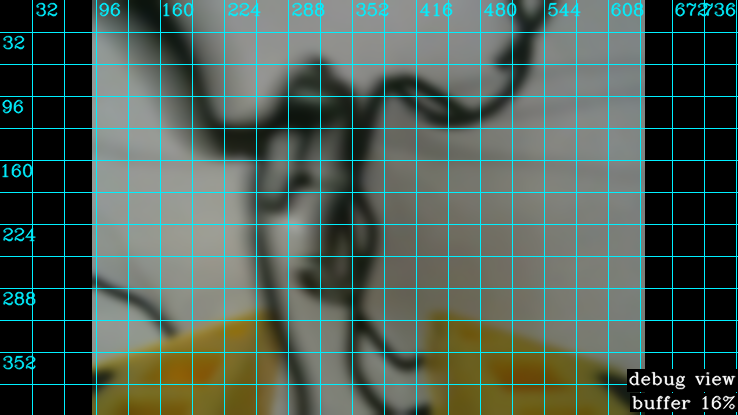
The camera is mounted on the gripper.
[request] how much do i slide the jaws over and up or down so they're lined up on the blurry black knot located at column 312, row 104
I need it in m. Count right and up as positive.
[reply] -0.010, 0.046
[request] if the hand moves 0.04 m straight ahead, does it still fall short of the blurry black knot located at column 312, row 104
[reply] no
